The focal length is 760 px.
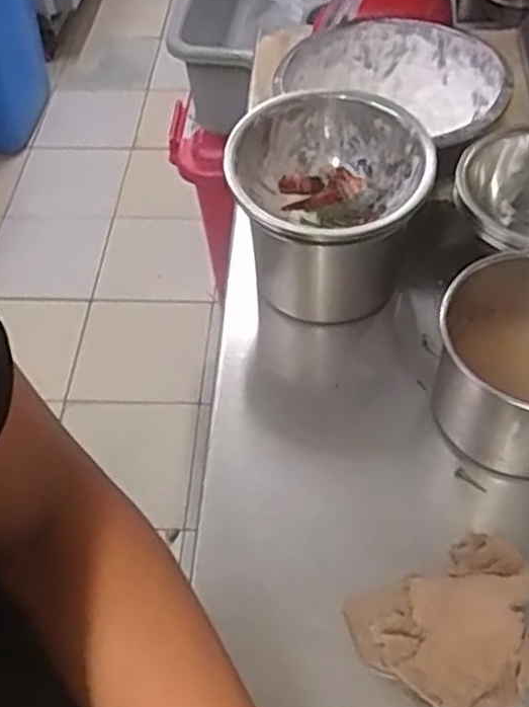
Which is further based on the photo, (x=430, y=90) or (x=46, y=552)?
(x=430, y=90)

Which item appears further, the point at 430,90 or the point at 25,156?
the point at 25,156

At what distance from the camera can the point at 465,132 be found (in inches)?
28.80

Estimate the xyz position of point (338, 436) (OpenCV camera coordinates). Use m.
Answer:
(0.064, 0.072, 0.655)

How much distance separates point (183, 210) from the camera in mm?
2092

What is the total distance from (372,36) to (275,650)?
0.675 metres

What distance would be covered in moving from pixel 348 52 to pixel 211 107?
0.370m

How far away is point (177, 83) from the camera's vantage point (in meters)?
2.466

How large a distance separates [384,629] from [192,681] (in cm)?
18.3

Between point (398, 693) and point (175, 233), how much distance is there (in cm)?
171.4

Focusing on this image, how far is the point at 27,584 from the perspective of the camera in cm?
35.9

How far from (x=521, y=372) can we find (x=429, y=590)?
0.785 feet

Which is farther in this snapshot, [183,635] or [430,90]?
[430,90]

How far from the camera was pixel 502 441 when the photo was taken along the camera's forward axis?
56.2 centimetres

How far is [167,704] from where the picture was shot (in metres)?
0.361

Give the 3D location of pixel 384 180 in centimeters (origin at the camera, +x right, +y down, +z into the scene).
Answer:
(11.1, -15.9, 70.7)

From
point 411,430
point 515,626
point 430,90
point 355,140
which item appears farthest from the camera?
point 430,90

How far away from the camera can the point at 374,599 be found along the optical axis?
0.524 metres

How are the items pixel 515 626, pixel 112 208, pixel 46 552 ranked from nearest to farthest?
pixel 46 552
pixel 515 626
pixel 112 208

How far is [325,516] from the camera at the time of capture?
1.963 feet

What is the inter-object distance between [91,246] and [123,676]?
1.969 meters

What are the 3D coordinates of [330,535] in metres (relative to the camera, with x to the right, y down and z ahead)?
(0.051, 0.141, 0.584)

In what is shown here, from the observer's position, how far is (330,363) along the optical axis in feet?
2.299
